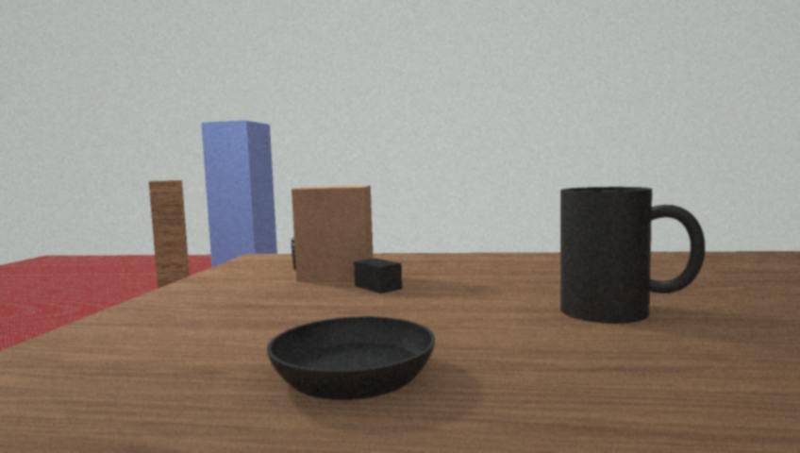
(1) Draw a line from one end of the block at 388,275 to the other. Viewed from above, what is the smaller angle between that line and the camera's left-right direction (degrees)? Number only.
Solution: 52
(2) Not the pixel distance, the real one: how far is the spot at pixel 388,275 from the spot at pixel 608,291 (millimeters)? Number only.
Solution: 207
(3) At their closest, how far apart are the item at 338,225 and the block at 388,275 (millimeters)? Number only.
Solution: 8
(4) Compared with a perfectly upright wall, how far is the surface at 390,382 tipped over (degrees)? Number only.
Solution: 33
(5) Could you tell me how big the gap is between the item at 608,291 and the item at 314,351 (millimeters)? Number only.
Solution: 142
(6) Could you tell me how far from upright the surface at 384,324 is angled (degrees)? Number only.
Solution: 16
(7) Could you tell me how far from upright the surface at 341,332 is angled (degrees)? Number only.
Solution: 29
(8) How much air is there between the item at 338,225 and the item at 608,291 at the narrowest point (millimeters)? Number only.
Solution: 209
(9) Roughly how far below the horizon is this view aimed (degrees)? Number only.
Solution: 7
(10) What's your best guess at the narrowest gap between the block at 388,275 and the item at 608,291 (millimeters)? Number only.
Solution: 157
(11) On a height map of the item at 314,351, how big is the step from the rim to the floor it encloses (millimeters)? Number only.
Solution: 16
